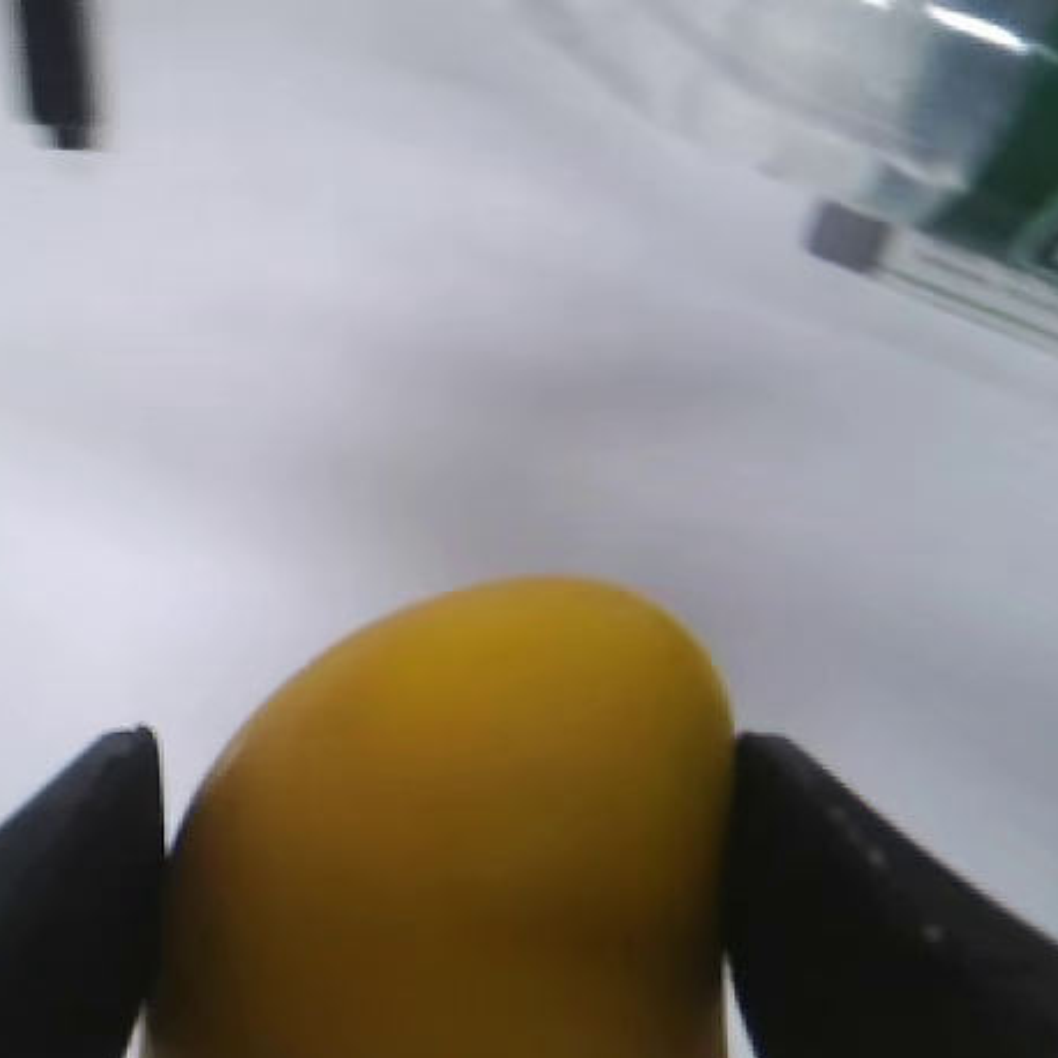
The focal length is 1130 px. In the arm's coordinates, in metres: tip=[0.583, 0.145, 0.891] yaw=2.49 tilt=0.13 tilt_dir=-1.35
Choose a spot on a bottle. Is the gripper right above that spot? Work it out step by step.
Bottle: at (987, 125)
Spot straight below the gripper: (441, 851)
Gap right in the picture ≈ 0.069 m
Gap up in the picture ≈ 0.075 m
Picture right, in the arm's axes = (cos(yaw), sin(yaw)) = (cos(2.49), sin(2.49)) = (-0.795, 0.606)
Picture up, in the arm's axes = (-sin(yaw), cos(yaw)) = (-0.606, -0.795)
Move = gap right · picture right + gap up · picture up = 0.069 · (-0.795, 0.606) + 0.075 · (-0.606, -0.795) = (-0.100, -0.018) m
Goal = tip + move = (0.583, 0.145) + (-0.100, -0.018) = (0.483, 0.127) m
Length of the move = √((-0.100)² + (-0.018)²) = 0.102 m
Lined up (within 0.02 m)? 0.102 ≥ 0.02, so no
